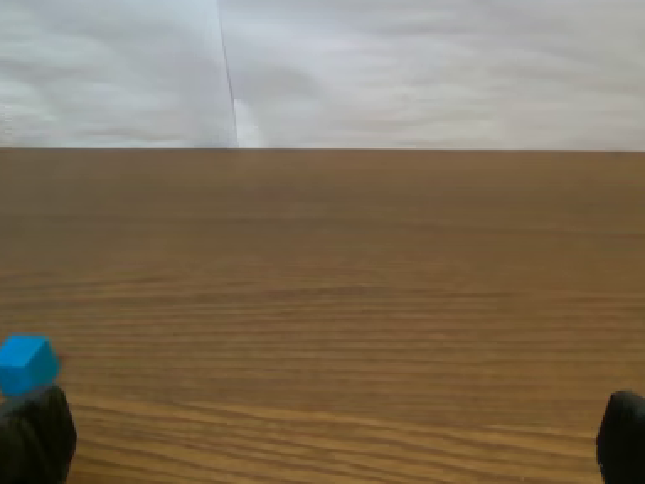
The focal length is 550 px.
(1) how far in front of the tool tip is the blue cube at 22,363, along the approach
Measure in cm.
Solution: Approximately 18.1 centimetres.
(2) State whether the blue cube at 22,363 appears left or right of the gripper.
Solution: The blue cube at 22,363? left.
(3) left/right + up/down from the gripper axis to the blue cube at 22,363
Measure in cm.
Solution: It's 19.0 centimetres to the left and 14.5 centimetres down.
